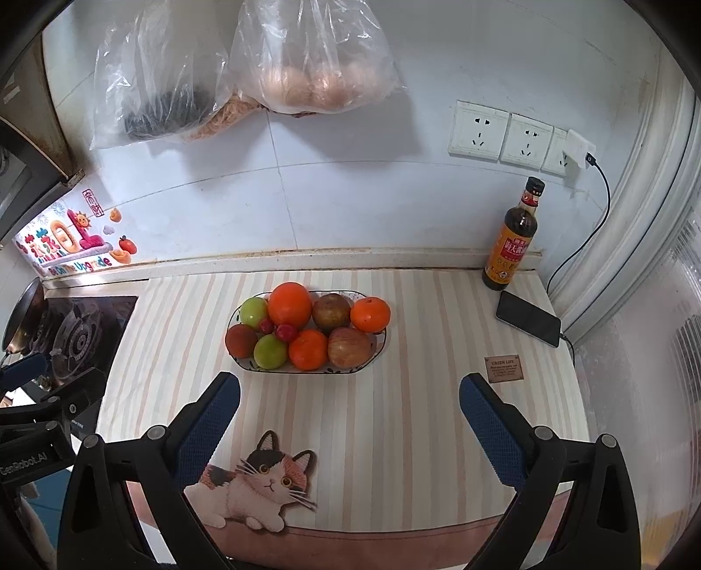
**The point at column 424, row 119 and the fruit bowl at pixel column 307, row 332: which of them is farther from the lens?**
The fruit bowl at pixel column 307, row 332.

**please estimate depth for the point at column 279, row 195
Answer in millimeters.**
About 430 mm.

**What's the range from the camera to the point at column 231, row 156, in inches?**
About 14.2 in.

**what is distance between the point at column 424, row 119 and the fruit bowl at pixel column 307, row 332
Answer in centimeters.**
About 36.2 cm.

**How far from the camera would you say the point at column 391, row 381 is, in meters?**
About 0.414 m.

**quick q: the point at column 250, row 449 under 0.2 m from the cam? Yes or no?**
No.

